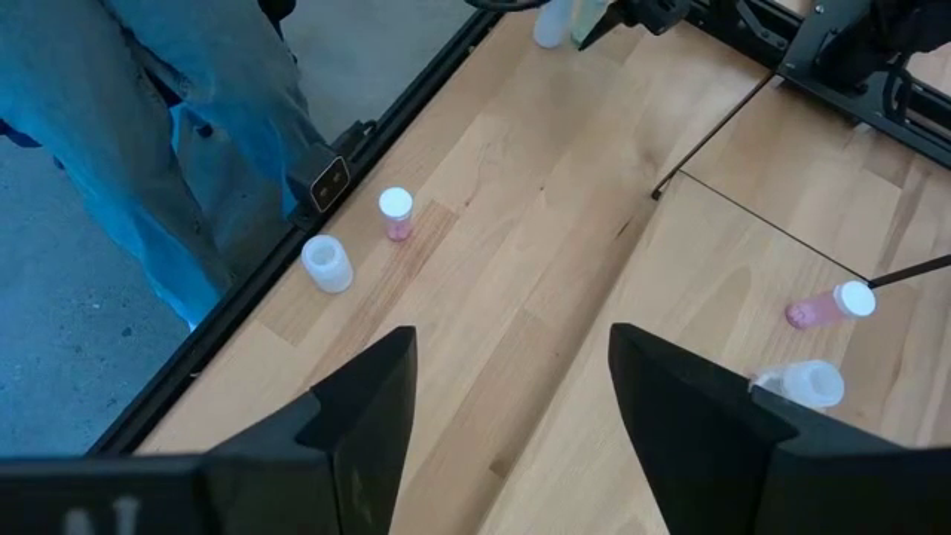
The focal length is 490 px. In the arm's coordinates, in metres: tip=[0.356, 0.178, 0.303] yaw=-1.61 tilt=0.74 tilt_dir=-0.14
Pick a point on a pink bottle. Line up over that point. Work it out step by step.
Pink bottle: pixel (847, 303)
Where the gripper would land: (452, 428)
Error right in the picture ≈ 0.286 m
Error up in the picture ≈ 0.081 m
Picture right, in the arm's axes = (cos(yaw), sin(yaw)) = (cos(-1.61), sin(-1.61)) = (-0.039, -0.999)
Picture up, in the arm's axes = (-sin(yaw), cos(yaw)) = (0.999, -0.039)
Move = error right * picture right + error up * picture up = 0.286 * (-0.039, -0.999) + 0.081 * (0.999, -0.039) = (0.070, -0.289) m
New position = tip + move = (0.356, 0.178) + (0.070, -0.289) = (0.426, -0.111) m
Length of the move = sqrt(0.070^2 + (-0.289)^2) = 0.297 m
Lined up before moving (within 0.02 m)? 0.297 >= 0.02, so no
